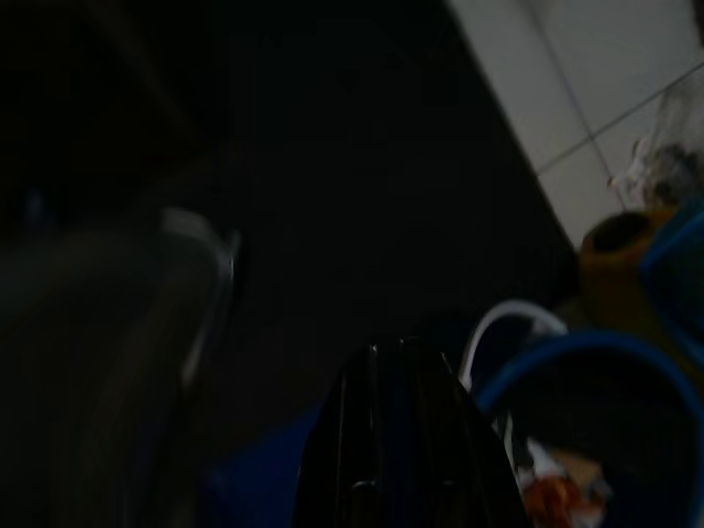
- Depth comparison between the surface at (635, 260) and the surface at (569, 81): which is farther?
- The surface at (569, 81)
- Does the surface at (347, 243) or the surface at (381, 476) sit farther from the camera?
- The surface at (347, 243)
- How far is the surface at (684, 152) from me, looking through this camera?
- ~73.0cm
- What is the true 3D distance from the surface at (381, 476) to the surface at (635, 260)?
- ~63.4cm
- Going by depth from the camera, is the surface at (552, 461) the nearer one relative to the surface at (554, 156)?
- Yes
